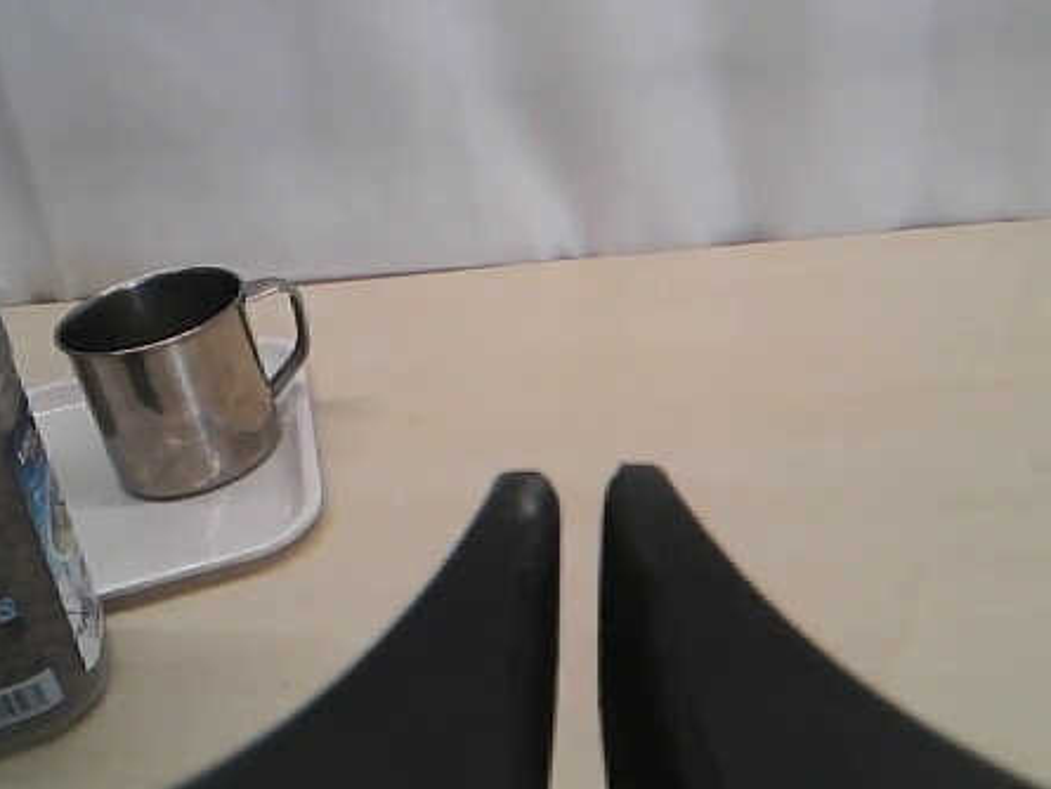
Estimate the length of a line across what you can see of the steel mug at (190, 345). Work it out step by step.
Actual size ≈ 11.7 cm
Edge pixels: (157, 271), (247, 472)
Apparent size = sqrt((247 - 157)^2 + (472 - 271)^2) = 220 px
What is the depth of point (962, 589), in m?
0.44
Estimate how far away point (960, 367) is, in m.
0.59
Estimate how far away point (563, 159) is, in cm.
75.2
